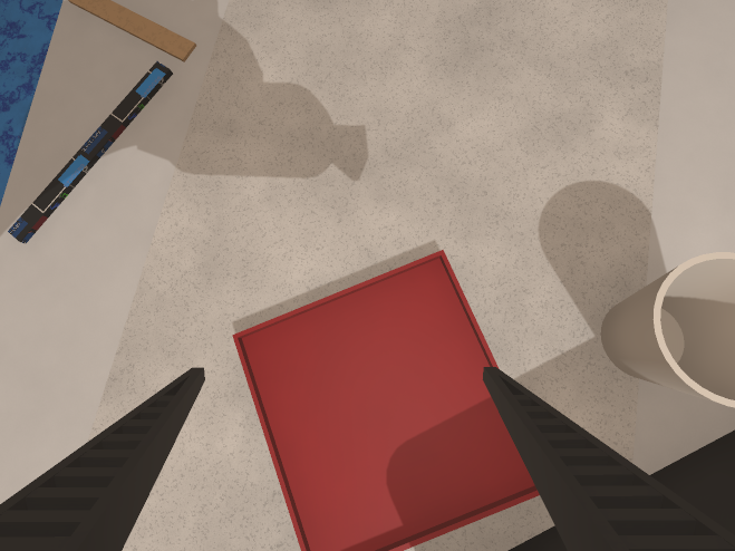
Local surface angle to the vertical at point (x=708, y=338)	8 degrees
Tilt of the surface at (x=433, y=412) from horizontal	0 degrees
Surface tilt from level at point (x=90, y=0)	0 degrees
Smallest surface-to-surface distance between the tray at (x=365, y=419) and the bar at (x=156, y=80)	6.7 in
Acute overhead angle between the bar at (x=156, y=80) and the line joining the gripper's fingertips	53 degrees
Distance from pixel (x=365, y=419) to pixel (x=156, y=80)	11.3 in
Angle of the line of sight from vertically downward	11 degrees
